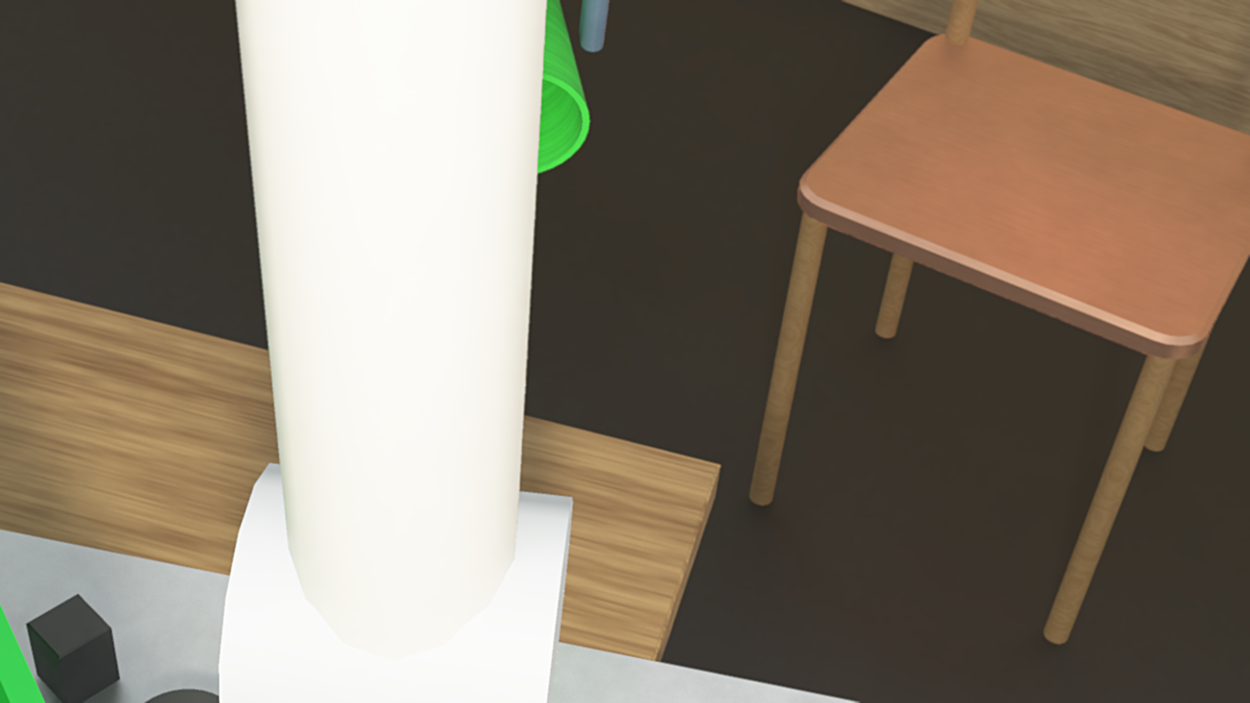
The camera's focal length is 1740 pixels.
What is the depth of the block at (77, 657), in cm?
86.1
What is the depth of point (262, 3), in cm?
44.2
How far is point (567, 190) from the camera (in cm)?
255.4
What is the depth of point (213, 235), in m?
2.404
